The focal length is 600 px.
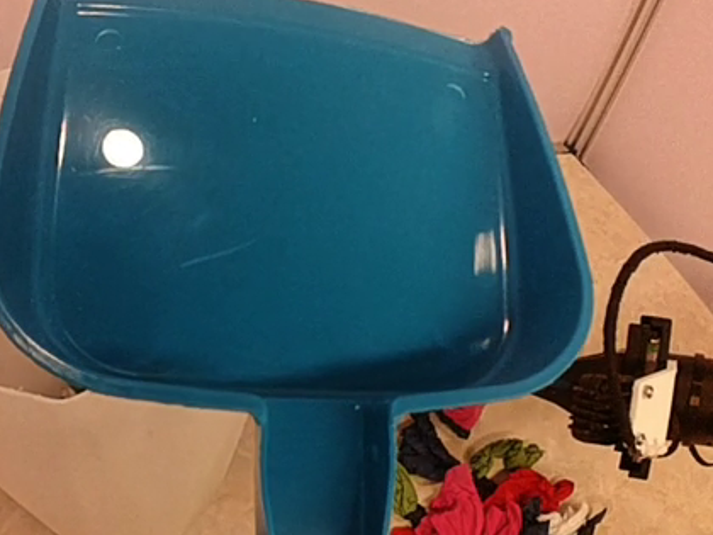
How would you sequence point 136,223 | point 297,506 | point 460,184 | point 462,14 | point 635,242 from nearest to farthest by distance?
point 297,506 → point 136,223 → point 460,184 → point 462,14 → point 635,242

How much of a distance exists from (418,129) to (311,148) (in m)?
0.028

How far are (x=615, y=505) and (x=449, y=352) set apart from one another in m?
0.490

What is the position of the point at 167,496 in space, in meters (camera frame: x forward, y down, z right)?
(0.294, 0.122, -0.101)

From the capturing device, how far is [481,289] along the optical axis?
13.1 cm

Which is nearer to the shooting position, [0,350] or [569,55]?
[0,350]

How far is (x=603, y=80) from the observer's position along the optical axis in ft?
2.958

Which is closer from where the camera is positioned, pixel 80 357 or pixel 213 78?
pixel 80 357

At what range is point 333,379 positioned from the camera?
0.368 ft

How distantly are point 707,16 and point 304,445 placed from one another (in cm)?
91.7

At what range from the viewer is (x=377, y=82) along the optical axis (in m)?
0.142

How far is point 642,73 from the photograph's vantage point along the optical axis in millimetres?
858

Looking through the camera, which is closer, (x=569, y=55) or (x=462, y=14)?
(x=462, y=14)

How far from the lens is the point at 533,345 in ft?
0.385

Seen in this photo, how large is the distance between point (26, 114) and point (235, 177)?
1.74 inches

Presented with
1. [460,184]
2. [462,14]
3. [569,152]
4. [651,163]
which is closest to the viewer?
[460,184]

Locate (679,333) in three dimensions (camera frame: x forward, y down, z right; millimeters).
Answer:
(702, 78, 422)

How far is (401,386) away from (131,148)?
7.3 cm

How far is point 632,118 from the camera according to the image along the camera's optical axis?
0.896m

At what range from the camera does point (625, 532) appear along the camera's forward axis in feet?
1.593

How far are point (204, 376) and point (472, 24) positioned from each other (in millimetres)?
705

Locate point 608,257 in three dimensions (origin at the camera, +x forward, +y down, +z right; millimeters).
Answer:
(770, -18, 343)

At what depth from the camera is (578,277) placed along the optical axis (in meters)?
0.117
